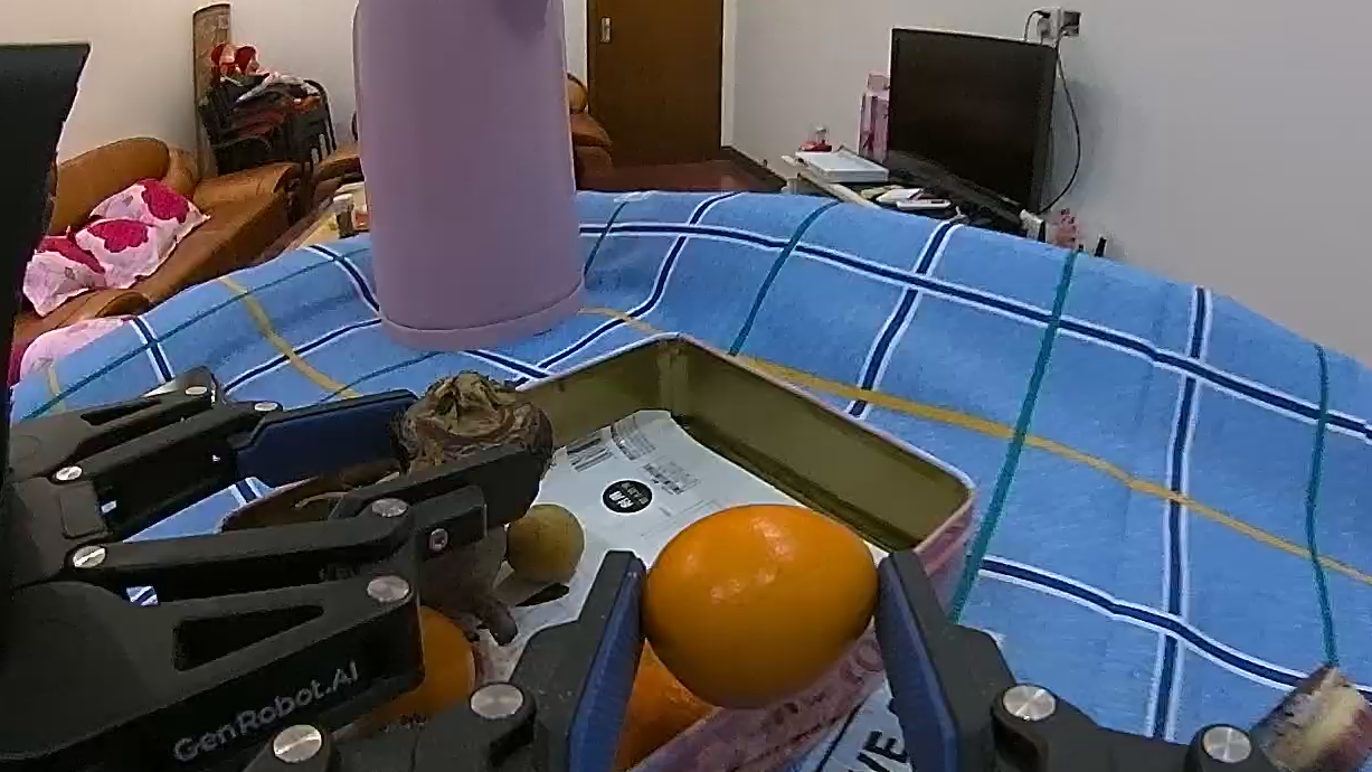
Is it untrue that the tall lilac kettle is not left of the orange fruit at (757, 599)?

yes

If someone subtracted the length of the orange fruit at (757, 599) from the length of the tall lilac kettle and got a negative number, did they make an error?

yes

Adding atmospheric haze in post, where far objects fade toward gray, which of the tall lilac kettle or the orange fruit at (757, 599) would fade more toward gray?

the tall lilac kettle

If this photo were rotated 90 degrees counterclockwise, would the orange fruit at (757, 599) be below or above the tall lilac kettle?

above

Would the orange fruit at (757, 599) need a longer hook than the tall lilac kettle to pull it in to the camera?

no

